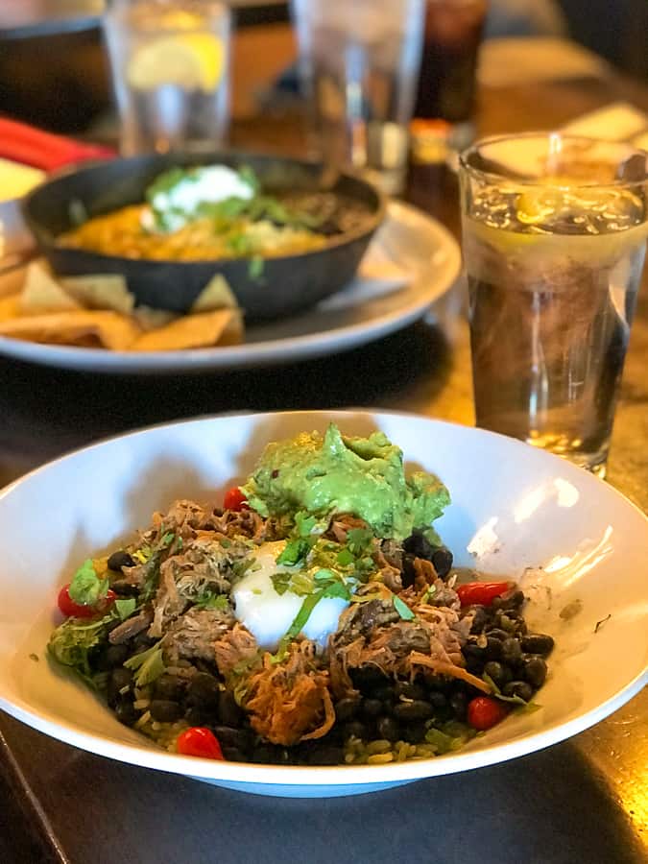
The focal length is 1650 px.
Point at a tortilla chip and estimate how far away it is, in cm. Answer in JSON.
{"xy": [194, 332], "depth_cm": 76.2}
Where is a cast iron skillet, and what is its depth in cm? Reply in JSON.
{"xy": [193, 276], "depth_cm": 77.9}
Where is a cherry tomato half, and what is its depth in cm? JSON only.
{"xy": [82, 607], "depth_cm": 58.3}
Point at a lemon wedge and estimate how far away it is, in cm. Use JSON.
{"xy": [179, 62], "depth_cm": 105.0}
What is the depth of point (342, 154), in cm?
105.9
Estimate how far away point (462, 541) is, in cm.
62.3
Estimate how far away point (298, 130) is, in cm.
116.1
